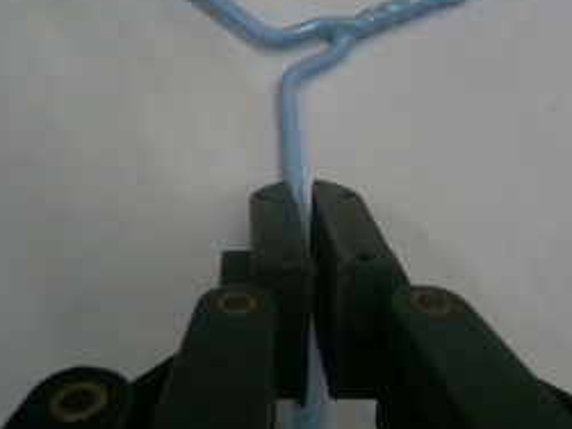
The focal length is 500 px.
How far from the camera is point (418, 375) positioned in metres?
0.063

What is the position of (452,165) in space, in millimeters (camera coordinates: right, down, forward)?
(38, -11, 116)

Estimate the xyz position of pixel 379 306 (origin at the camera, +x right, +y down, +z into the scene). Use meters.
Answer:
(0.014, 0.014, 0.076)

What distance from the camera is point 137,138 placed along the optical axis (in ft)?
0.386

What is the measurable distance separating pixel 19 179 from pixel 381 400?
95 mm

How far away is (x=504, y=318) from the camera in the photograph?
108mm

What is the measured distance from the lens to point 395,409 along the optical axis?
7.2 centimetres

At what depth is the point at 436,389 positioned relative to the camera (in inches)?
2.34

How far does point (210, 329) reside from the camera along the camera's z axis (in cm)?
6.4

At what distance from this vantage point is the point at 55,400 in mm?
56

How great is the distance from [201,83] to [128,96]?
0.061 feet

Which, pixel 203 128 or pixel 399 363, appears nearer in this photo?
pixel 399 363

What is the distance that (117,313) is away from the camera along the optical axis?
108 mm

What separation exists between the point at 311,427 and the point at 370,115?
0.071 metres

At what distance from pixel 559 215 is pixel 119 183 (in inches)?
3.94

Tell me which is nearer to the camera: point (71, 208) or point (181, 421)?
point (181, 421)

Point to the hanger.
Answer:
(290, 117)
